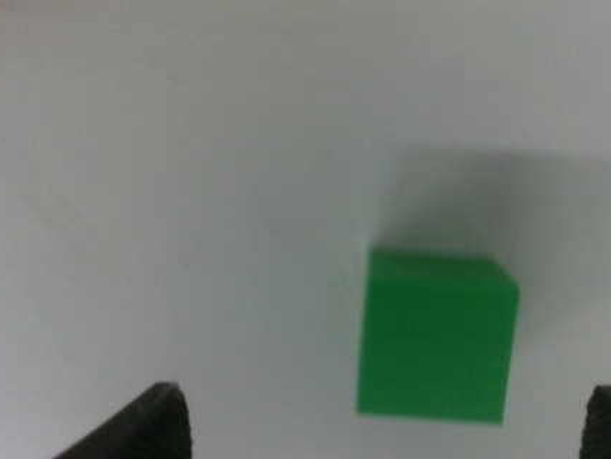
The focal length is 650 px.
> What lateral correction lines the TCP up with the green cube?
0.021 m right
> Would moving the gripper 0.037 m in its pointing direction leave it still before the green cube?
yes
